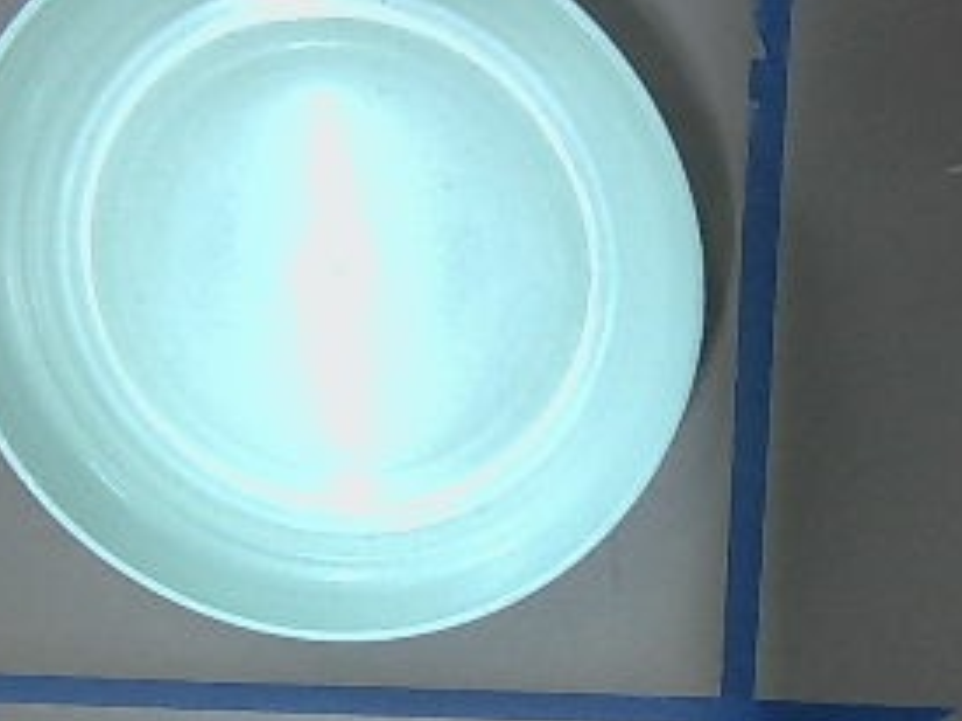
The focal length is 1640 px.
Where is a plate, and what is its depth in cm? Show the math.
Location: (323, 243)
Opposite edges: (63, 522), (578, 7)
Size in the image = sqrt((578 - 63)^2 + (522 - 7)^2) = 728 px
Actual size ≈ 19.5 cm
Distance = focal length * actual size / size in the image = 1640 * 19.5 / 728 = 43.9 cm
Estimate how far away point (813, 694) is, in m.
0.479
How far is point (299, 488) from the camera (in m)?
0.454
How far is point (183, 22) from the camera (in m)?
0.409
